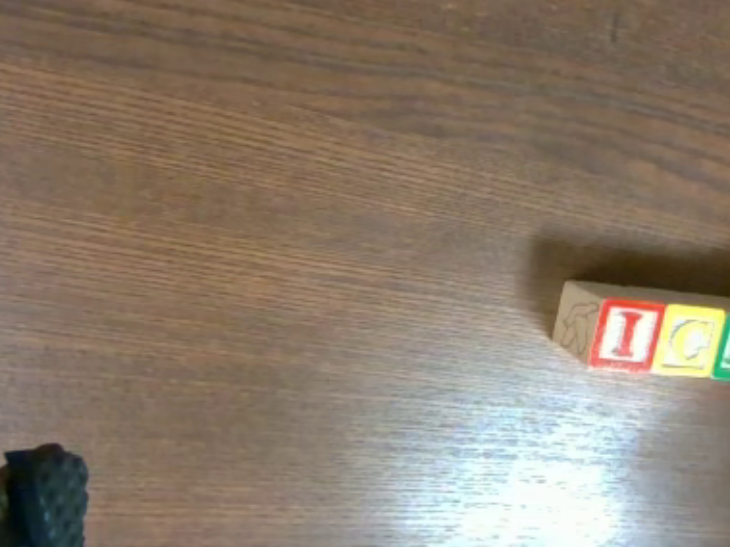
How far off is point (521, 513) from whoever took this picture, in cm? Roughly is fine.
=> 29 cm
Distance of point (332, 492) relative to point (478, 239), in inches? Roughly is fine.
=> 5 in
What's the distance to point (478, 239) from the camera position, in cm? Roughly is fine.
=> 26 cm
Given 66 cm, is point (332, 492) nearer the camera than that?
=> yes
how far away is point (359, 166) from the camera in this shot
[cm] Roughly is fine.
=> 24 cm
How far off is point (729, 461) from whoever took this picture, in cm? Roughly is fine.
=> 31 cm
